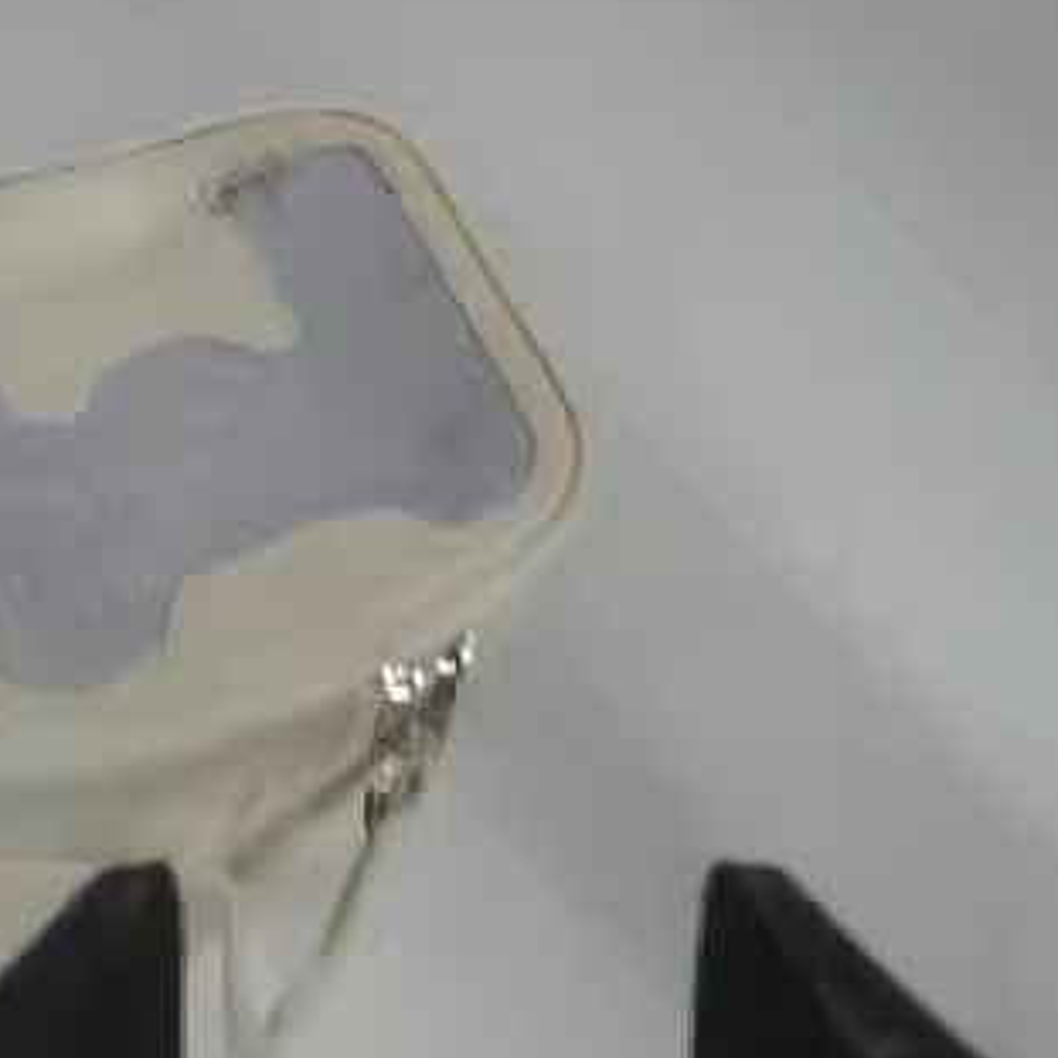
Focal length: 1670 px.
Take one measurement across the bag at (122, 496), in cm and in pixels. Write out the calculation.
Physical span ≈ 21.5 cm
Opposite edges: (40, 175), (262, 1045)
Span in pixels = √((262 − 40)² + (1045 − 175)²) = 898 px
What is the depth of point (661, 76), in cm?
66.7
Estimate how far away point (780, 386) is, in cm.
58.4
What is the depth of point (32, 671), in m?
0.30
